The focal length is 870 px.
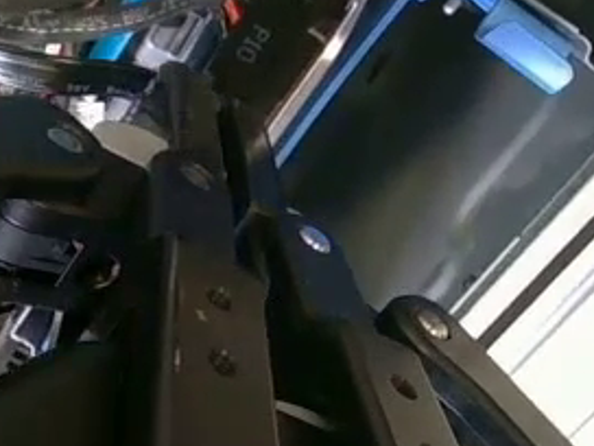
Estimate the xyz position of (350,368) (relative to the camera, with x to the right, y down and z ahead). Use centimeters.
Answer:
(0.6, 1.6, 9.8)

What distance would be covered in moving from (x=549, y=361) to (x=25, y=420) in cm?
30.9

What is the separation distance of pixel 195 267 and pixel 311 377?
0.064ft

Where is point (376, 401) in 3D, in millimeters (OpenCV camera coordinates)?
(8, 18, 93)

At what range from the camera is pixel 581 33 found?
0.155 m

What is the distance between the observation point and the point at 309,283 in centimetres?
11.7

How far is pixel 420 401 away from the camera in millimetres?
97

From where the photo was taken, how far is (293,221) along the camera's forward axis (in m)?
0.131

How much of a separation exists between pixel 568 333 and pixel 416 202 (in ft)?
0.525

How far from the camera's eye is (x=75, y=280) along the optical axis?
0.109 meters

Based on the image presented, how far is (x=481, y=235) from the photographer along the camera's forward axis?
181 mm

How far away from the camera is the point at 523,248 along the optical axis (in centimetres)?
16.1

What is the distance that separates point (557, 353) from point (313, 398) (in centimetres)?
27.5

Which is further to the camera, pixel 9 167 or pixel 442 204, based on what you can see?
pixel 442 204

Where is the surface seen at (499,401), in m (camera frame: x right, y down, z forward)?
(0.024, 0.022, 0.113)

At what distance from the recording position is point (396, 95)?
268 mm

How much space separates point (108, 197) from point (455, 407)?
5.1cm

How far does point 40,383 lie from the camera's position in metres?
0.081
